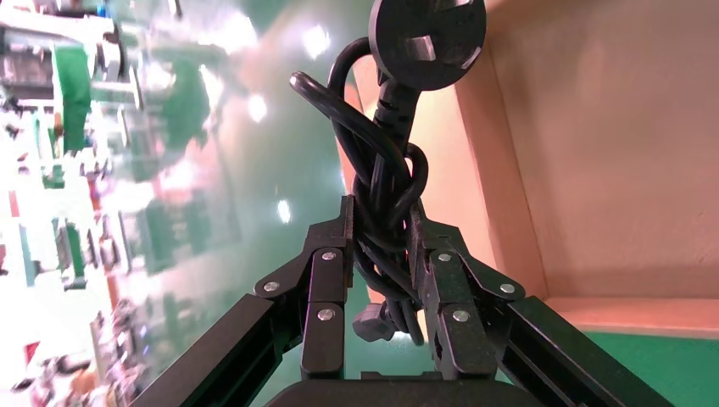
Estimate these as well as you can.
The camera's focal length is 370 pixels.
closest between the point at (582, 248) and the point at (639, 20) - the point at (639, 20)
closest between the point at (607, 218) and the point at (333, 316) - the point at (333, 316)
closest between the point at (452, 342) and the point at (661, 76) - the point at (452, 342)
